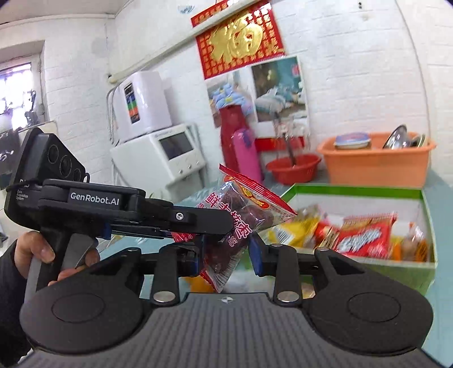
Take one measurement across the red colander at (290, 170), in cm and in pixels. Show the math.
Real size ≈ 13.0 cm
Edges: (272, 173), (317, 166)
Apparent size = √((317 − 272)² + (173 − 166)²) = 46 px
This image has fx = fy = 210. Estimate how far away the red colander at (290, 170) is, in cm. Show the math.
Depth = focal length × real size ÷ apparent size = 210 × 13.0 ÷ 46 = 59.3 cm
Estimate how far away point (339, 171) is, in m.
0.424
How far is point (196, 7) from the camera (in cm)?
63.7
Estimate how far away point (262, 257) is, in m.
0.093
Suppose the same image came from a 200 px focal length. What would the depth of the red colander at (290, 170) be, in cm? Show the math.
Depth = focal length × real size ÷ apparent size = 200 × 13.0 ÷ 46 = 56.5 cm
